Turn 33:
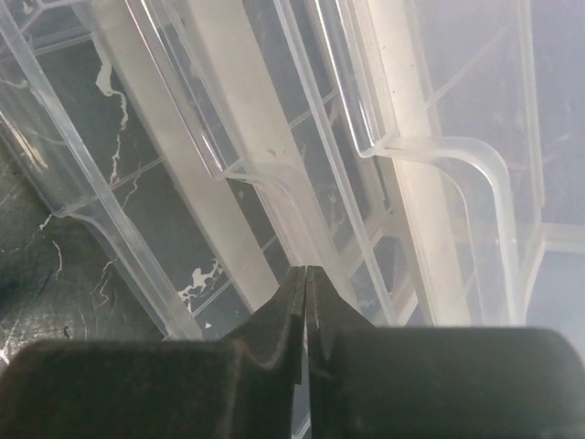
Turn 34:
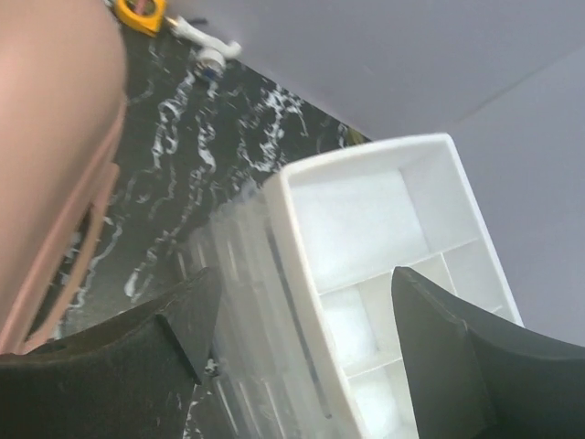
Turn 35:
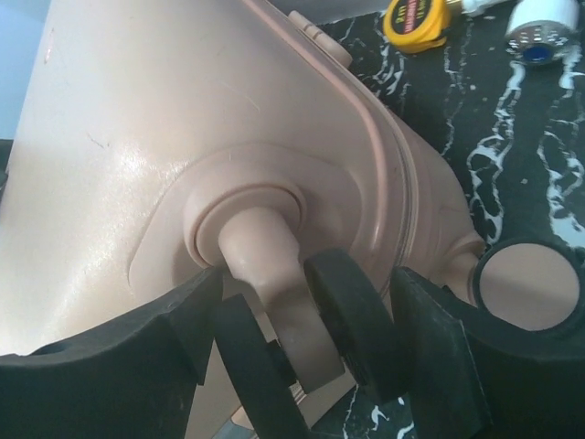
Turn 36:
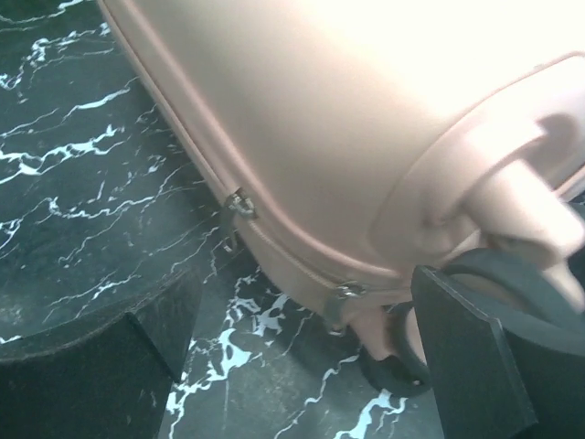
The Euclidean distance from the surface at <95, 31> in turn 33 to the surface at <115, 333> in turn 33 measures 14.5 centimetres.
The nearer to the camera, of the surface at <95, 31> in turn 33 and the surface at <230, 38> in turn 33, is the surface at <95, 31> in turn 33.
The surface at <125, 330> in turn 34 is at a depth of 8.6 centimetres.
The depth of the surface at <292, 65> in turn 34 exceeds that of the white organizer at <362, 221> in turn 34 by 24.4 centimetres.
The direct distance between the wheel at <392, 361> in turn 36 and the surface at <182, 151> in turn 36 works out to 24.7 centimetres.
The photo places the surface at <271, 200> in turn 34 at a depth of 30.2 centimetres.
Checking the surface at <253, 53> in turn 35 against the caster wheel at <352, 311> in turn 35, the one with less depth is the caster wheel at <352, 311> in turn 35.
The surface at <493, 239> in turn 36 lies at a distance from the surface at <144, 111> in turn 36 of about 33.8 centimetres.
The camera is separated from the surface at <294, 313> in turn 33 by 9.6 centimetres.
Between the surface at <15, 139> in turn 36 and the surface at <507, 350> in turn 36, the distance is 39.9 centimetres.
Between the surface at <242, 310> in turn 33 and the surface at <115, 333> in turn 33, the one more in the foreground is the surface at <115, 333> in turn 33.
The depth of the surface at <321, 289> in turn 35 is 12.7 centimetres.
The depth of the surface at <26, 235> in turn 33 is 17.1 centimetres.
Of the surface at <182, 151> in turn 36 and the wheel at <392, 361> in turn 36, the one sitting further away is the surface at <182, 151> in turn 36.
